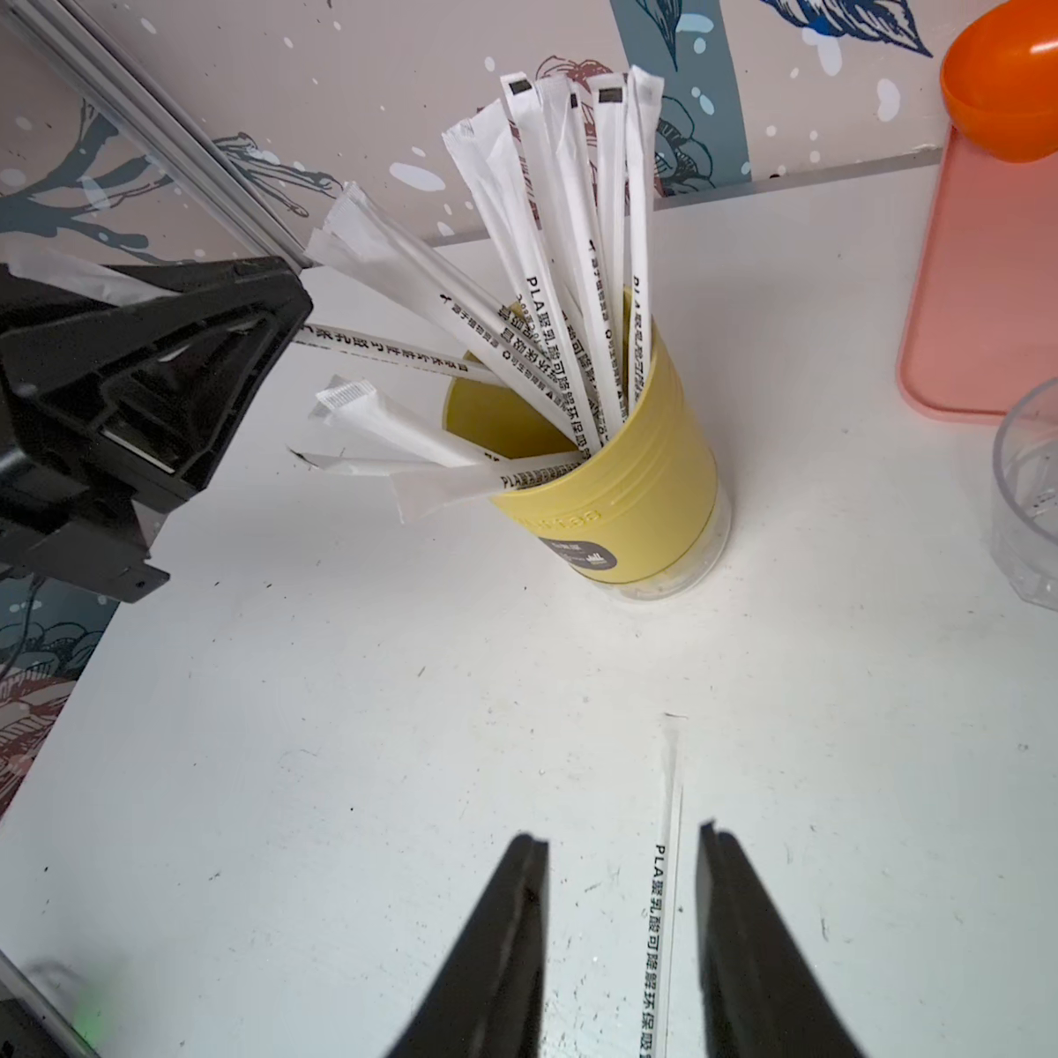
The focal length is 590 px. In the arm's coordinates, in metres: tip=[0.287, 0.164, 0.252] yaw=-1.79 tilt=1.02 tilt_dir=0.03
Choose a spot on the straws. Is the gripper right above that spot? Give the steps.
Straws: at (571, 228)
Going straight down, the gripper lands at: (801, 877)
Offset right in the picture ≈ -0.044 m
Offset up in the picture ≈ 0.232 m
Picture right, in the arm's axes = (cos(yaw), sin(yaw)) = (cos(-1.79), sin(-1.79)) = (-0.217, -0.976)
Picture up, in the arm's axes = (-sin(yaw), cos(yaw)) = (0.976, -0.217)
Move = offset right × picture right + offset up × picture up = -0.044 × (-0.217, -0.976) + 0.232 × (0.976, -0.217) = (0.236, -0.007) m
Target = tip + move = (0.287, 0.164) + (0.236, -0.007) = (0.523, 0.157) m
Length of the move = √(0.236² + (-0.007)²) = 0.236 m
Lined up (within 0.02 m)? 0.236 ≥ 0.02, so no
